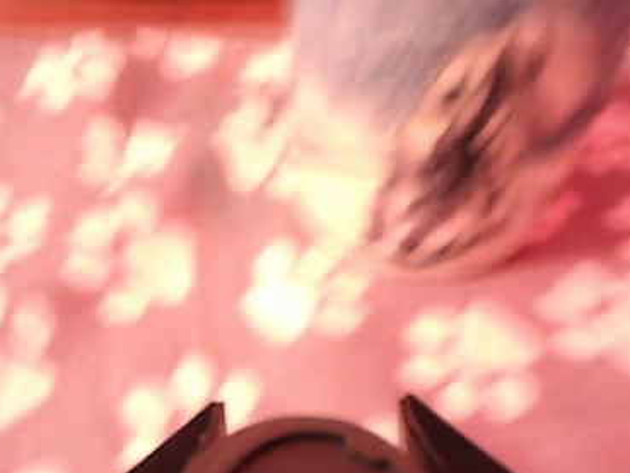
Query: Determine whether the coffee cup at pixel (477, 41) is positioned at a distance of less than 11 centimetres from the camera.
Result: Nope.
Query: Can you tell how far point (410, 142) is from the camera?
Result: 16.5 centimetres.
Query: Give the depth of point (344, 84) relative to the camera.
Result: 16.1 centimetres.
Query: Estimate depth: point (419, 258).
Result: 19.2 centimetres.
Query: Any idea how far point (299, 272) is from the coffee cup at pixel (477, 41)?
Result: 8.2 centimetres.
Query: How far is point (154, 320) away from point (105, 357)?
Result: 1.6 centimetres.
